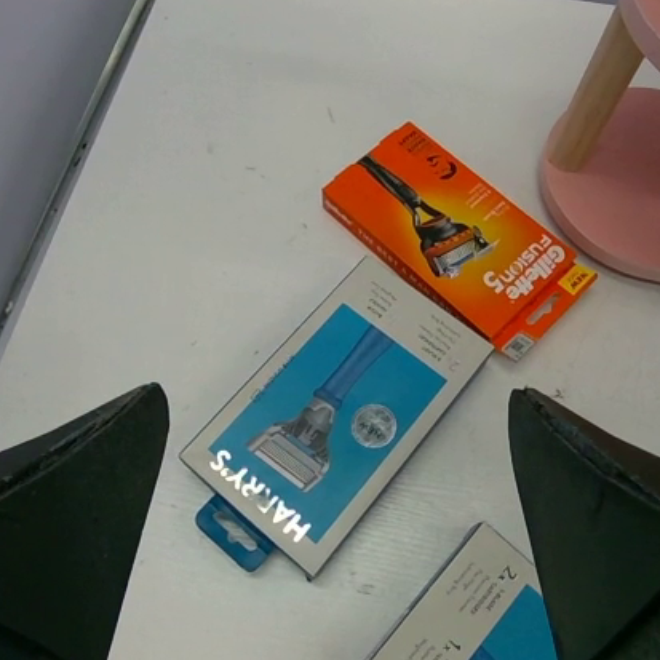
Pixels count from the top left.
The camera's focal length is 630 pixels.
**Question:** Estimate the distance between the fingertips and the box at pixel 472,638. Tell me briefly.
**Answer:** Looks like 26.7 cm.

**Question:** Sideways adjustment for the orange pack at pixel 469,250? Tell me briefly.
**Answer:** Close to 8.1 cm to the right.

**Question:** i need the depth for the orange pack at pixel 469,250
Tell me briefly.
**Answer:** The orange pack at pixel 469,250 sits about 46.5 cm away.

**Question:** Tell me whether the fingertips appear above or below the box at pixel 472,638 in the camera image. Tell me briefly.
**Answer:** The fingertips appear above the box at pixel 472,638 in the camera image.

